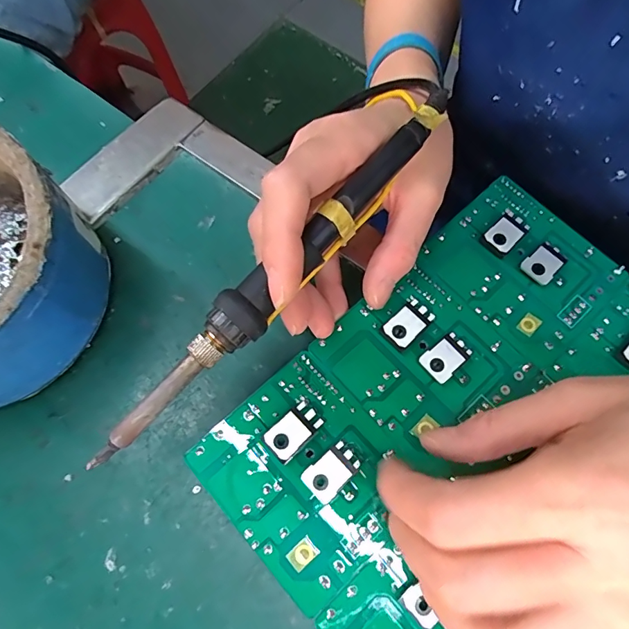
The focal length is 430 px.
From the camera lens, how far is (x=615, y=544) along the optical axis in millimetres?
110

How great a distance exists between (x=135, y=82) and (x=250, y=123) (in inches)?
13.37

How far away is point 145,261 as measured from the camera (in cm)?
24.0

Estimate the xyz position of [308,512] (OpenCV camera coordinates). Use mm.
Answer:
(-2, 83, 178)

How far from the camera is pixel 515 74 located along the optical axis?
8.21 inches

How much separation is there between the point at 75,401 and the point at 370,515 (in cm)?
15.1

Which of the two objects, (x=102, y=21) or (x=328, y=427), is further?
(x=102, y=21)

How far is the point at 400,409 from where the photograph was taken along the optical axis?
192mm

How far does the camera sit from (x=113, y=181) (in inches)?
9.81

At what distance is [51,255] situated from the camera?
6.87 inches

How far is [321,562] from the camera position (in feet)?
0.564

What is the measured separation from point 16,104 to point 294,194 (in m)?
0.222

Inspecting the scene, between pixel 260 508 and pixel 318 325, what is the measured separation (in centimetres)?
8.2

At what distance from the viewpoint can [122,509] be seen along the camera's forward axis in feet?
0.649

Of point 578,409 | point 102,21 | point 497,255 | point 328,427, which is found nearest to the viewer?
point 578,409

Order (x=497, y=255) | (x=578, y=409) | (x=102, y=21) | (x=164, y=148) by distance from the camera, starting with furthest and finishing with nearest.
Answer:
(x=102, y=21)
(x=164, y=148)
(x=497, y=255)
(x=578, y=409)

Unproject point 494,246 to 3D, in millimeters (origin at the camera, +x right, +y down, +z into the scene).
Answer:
(90, -34, 215)

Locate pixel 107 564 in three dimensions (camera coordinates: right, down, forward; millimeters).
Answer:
(-91, 110, 190)

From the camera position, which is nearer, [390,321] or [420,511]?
[420,511]

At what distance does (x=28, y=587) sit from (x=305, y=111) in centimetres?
130.7

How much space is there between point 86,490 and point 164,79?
3.766ft

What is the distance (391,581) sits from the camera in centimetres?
16.8

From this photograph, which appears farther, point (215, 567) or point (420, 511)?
point (215, 567)
